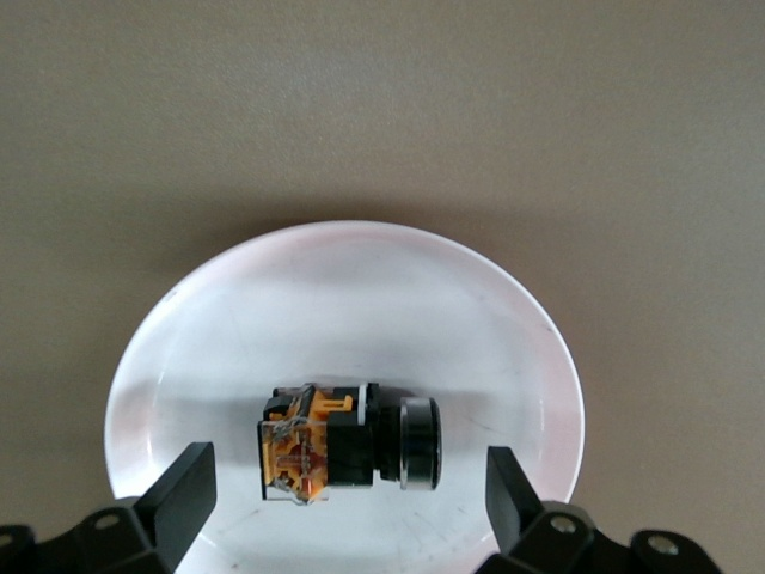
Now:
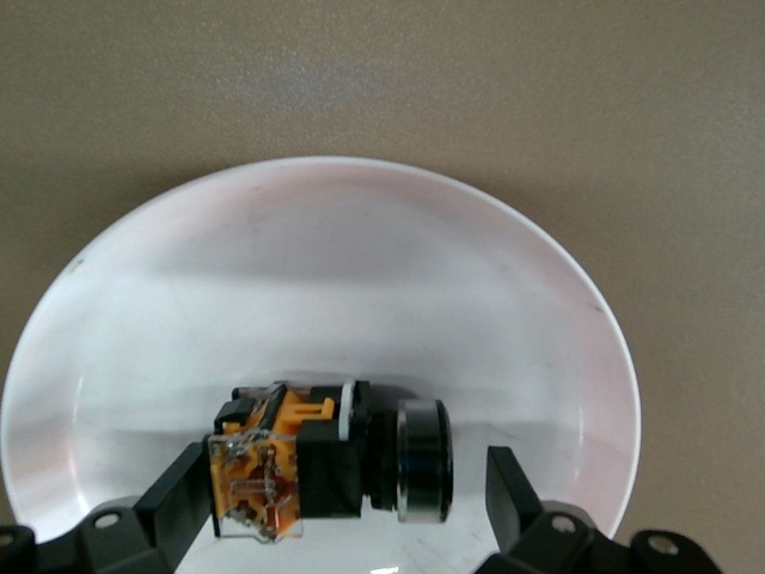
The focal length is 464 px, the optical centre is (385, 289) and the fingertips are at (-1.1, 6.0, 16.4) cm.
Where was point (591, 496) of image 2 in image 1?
[550, 476]
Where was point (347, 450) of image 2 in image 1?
[364, 433]
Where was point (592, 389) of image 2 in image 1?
[549, 391]
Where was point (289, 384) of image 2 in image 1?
[317, 385]
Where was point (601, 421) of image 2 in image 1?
[557, 416]
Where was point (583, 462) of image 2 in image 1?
[544, 449]
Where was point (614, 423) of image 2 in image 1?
[566, 419]
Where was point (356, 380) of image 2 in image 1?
[369, 383]
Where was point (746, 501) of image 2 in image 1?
[677, 483]
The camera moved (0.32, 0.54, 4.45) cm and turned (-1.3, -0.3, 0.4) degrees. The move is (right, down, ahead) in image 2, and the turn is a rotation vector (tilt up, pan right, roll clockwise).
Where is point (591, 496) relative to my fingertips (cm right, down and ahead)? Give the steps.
Same point in image 1: (550, 476)
Lens distortion: small
With the camera's turn undone = (550, 476) rotated by (1.3, 0.3, -0.4) degrees = (553, 463)
Parallax in x = 553 - 591 = -38 px
Pixels from centre = 553 - 385 = 168 px
Depth = (focal length · move right - pixels from centre · move ahead) / parallax = (464 · 0.32 - 168 · 4.45) / (-38) = (148.48 - 747.6) / (-38) = -599.12 / (-38) = 15.8 cm
Right of the camera ≈ 7.1 cm
Down from the camera ≈ 7.2 cm
From the fingertips = (right, down, depth) - fingertips = (7.1, 7.2, 15.8) - (-1.1, 6.0, 16.4) = (8.2, 1.2, -0.6) cm
If I closed now, would that point be between the fingertips? no
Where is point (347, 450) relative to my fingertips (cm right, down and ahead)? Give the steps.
Same point in image 1: (364, 433)
Lens distortion: small
With the camera's turn undone = (364, 433) rotated by (1.3, 0.3, -0.4) degrees = (368, 422)
Parallax in y = 422 - 450 = -28 px
Pixels from centre = 422 - 289 = 133 px
Depth = (focal length · move down - pixels from centre · move ahead) / parallax = (464 · 0.54 - 133 · 4.45) / (-28) = (250.56 - 591.85) / (-28) = -341.29 / (-28) = 12.2 cm
Right of the camera = (x - centre x) · depth / focal length = (347 - 385) · 12.2 / 464 = -1.0 cm
Down from the camera = (y - centre y) · depth / focal length = (450 - 289) · 12.2 / 464 = 4.2 cm
From the fingertips = (right, down, depth) - fingertips = (-1.0, 4.2, 12.2) - (-1.1, 6.0, 16.4) = (0.1, -1.8, -4.2) cm
If I closed now, would that point be between the fingertips? no
